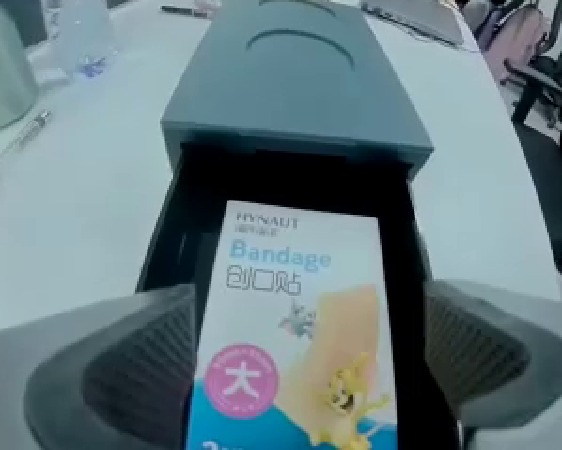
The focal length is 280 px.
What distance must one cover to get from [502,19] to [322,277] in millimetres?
1461

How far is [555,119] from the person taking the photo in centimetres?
178.3

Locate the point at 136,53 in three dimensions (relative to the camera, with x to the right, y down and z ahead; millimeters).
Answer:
(-172, -184, 269)

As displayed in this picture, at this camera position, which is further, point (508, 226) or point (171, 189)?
point (508, 226)

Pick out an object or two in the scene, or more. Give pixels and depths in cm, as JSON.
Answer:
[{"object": "dark-teal open box", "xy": [294, 81], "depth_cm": 15.6}]

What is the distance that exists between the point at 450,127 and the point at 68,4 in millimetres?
401

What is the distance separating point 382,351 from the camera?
0.13 meters

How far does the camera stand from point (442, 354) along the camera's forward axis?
0.07 metres

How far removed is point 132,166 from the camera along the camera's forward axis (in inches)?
7.85

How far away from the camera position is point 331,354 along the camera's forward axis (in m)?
0.13

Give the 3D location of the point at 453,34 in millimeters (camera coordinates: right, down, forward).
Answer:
(345, -366, 413)

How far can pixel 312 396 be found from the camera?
0.12 meters

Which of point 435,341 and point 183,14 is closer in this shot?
point 435,341

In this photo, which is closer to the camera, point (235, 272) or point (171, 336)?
point (171, 336)

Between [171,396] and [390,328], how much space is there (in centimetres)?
10.4

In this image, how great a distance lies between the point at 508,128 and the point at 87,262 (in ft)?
1.49

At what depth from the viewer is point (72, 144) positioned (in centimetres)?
20.1

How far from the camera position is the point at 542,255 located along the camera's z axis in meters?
0.20
